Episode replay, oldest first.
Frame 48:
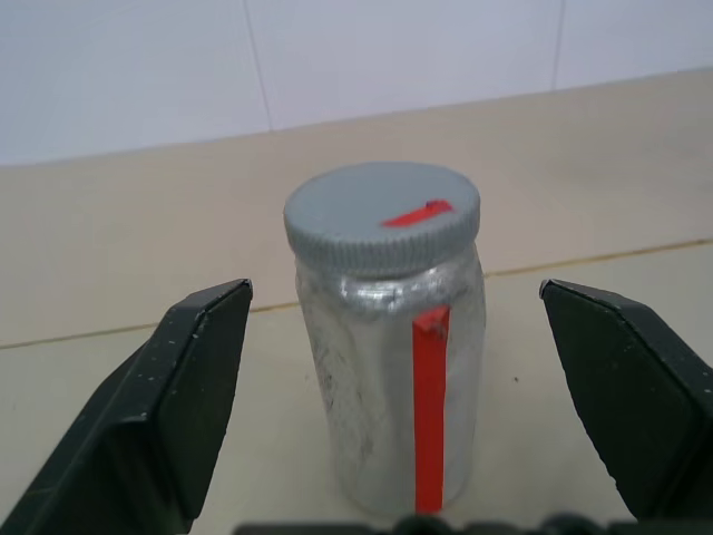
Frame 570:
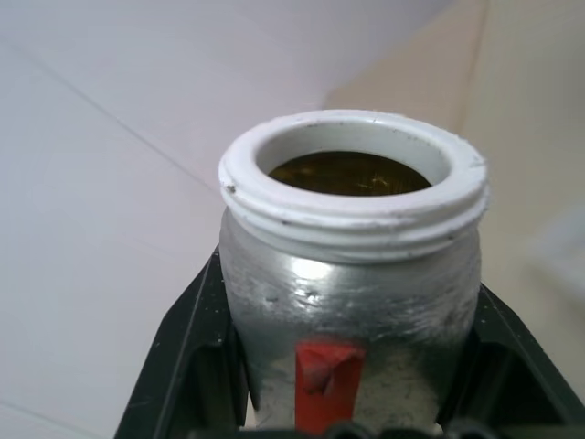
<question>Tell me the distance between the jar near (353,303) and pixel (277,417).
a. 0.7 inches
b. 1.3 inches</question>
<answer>b</answer>
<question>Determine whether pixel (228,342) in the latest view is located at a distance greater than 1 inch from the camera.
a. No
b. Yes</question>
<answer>b</answer>
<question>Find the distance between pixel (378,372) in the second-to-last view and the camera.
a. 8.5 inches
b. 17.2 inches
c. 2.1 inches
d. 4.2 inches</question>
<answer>d</answer>
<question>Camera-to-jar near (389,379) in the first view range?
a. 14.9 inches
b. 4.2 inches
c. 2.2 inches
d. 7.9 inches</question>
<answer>b</answer>
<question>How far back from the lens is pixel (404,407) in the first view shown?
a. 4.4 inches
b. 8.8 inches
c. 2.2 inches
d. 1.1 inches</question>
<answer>a</answer>
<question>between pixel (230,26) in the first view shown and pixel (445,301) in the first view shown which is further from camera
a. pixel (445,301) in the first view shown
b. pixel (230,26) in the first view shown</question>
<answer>b</answer>
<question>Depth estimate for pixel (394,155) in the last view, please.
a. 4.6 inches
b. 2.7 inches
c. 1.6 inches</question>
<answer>b</answer>
